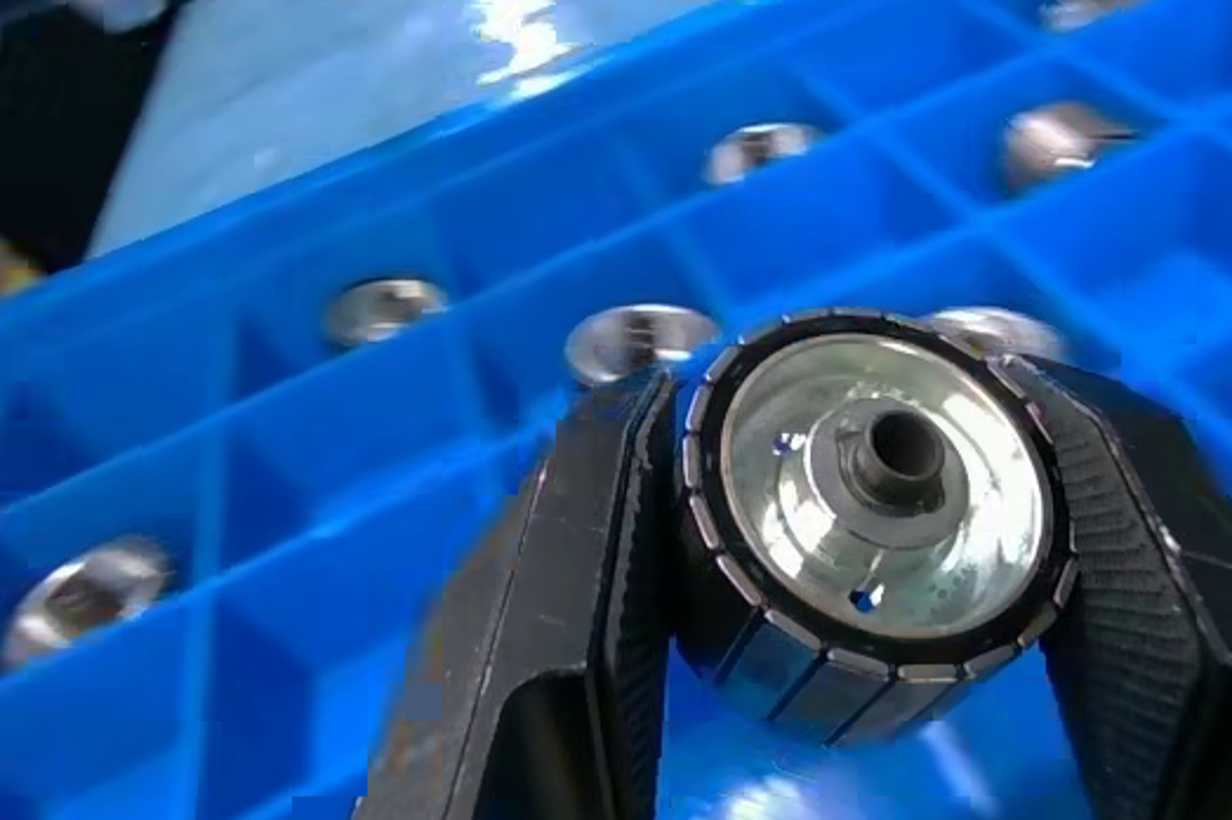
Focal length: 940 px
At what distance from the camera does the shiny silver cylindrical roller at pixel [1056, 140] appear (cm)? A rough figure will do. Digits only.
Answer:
21
